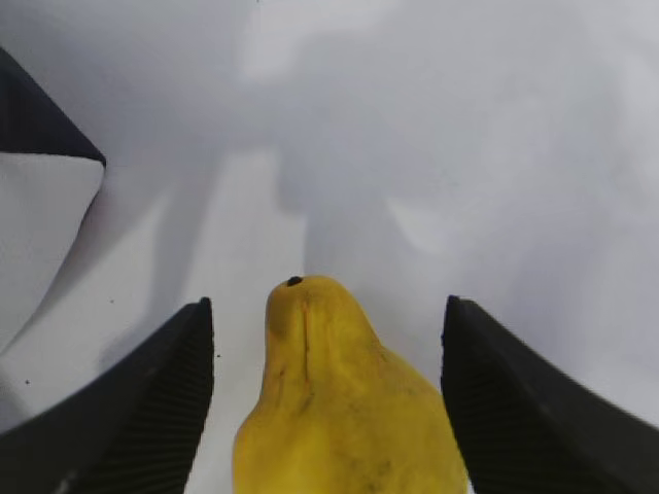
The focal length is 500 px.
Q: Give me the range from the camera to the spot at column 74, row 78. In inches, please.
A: 8.0 inches, roughly.
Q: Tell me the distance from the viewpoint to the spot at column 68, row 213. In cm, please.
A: About 17.1 centimetres.
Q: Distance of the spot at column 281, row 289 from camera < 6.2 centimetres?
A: no
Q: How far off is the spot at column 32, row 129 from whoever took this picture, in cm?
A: Roughly 15.1 centimetres.
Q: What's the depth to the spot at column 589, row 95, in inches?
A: That's 8.4 inches.
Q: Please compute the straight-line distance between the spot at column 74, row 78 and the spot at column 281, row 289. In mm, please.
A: Estimated: 131 millimetres.
